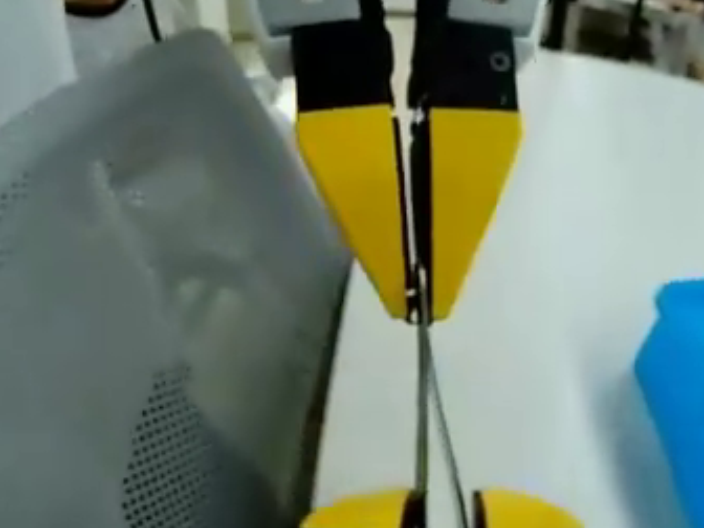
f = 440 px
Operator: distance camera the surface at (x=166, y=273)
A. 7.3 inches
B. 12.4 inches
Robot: A
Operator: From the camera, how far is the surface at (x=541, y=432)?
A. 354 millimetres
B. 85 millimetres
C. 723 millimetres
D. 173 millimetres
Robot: D
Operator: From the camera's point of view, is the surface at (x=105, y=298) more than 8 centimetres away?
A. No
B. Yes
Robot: B
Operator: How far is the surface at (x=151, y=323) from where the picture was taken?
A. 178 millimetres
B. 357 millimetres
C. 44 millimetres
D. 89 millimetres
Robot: A
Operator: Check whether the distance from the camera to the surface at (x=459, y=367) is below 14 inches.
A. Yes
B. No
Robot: A
